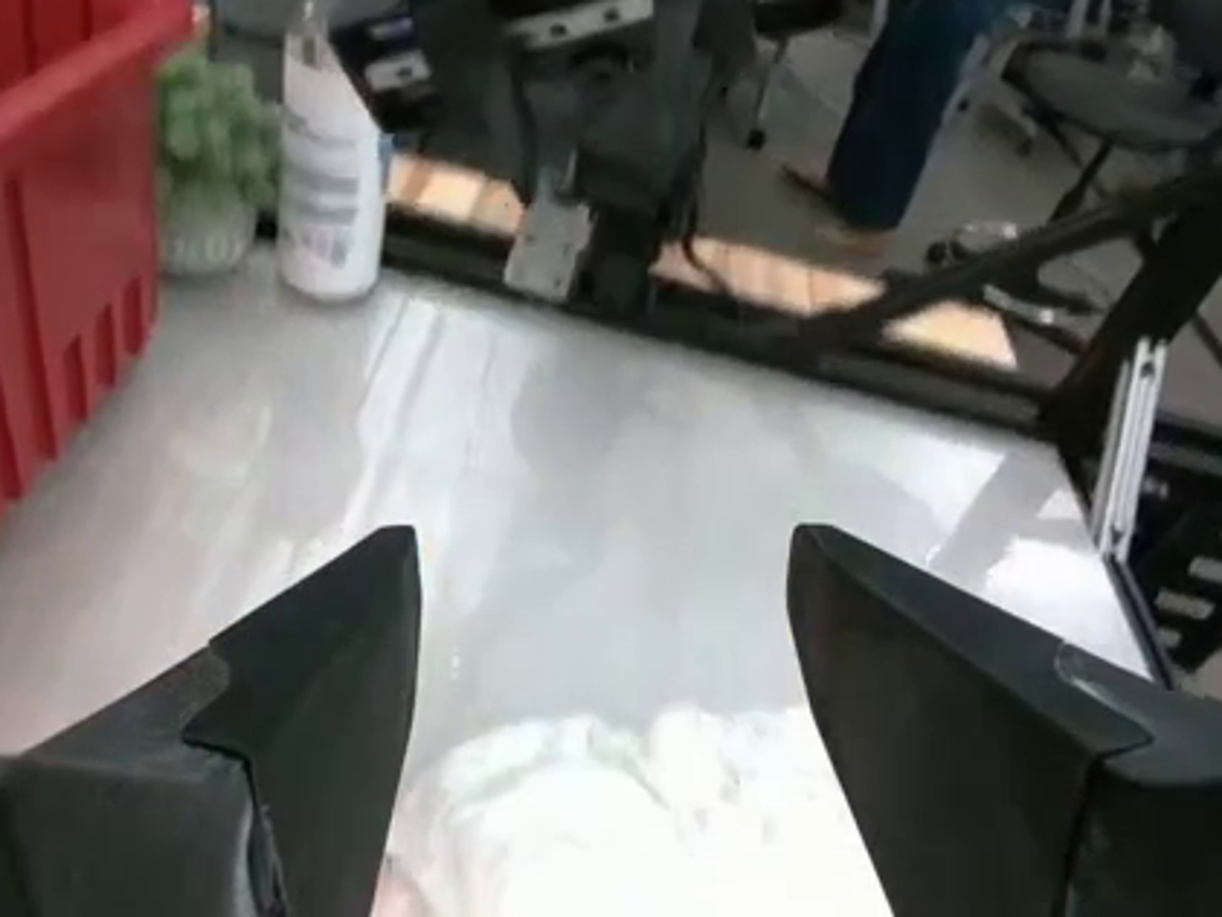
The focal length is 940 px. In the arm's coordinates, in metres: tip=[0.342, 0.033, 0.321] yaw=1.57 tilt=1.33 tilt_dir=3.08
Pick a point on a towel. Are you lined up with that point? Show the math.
Towel: at (654, 779)
Spot straight below the gripper: below the picture
Error right in the picture ≈ 0.103 m
Error up in the picture ≈ 0.158 m
Picture right, in the arm's axes = (cos(yaw), sin(yaw)) = (cos(1.57), sin(1.57)) = (0.001, 1.000)
Picture up, in the arm's axes = (-sin(yaw), cos(yaw)) = (-1.000, 0.001)
Move = error right × picture right + error up × picture up = 0.103 × (0.001, 1.000) + 0.158 × (-1.000, 0.001) = (-0.158, 0.103) m
Goal = tip + move = (0.342, 0.033) + (-0.158, 0.103) = (0.184, 0.136) m
Length of the move = √((-0.158)² + 0.103²) = 0.189 m
Lined up (within 0.02 m)? 0.189 ≥ 0.02, so no
